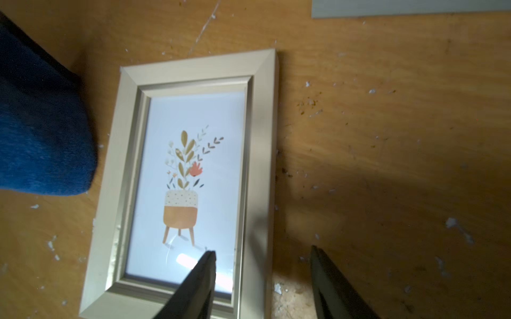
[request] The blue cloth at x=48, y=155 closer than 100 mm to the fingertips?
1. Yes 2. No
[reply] 2.
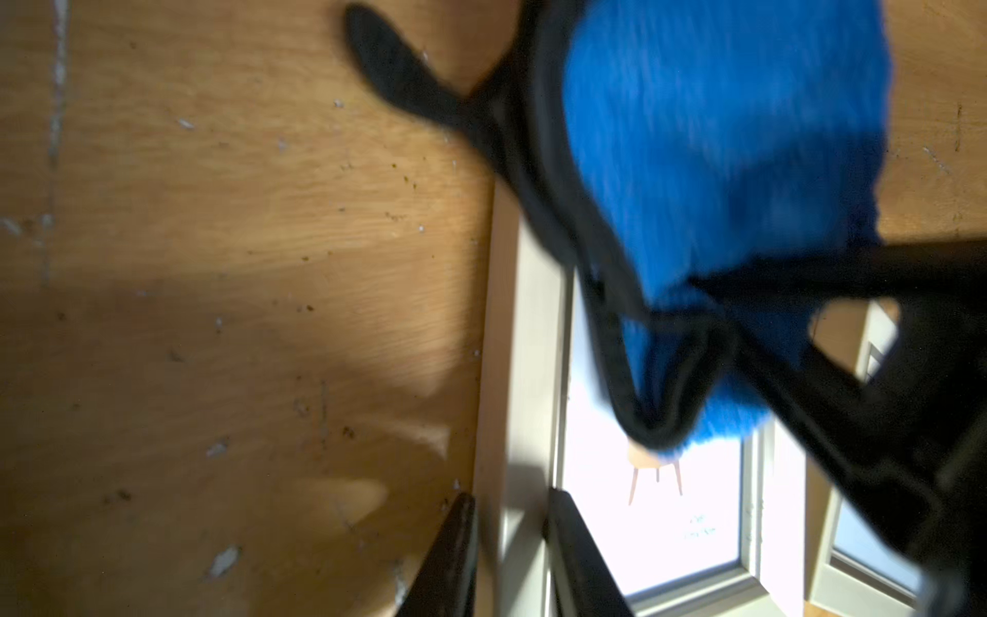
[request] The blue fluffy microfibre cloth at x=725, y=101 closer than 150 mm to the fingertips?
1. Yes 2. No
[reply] 1.
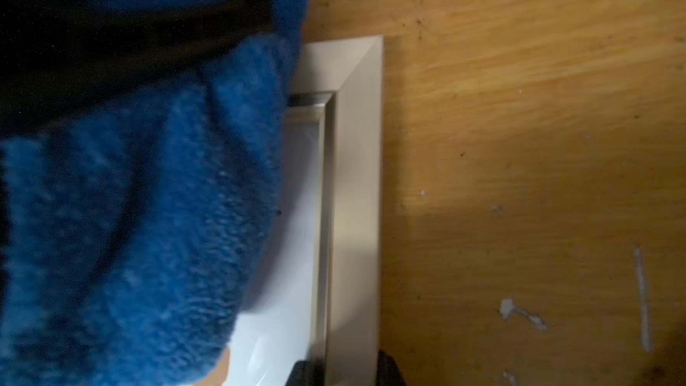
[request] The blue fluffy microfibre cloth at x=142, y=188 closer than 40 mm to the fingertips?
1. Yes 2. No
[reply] 2.
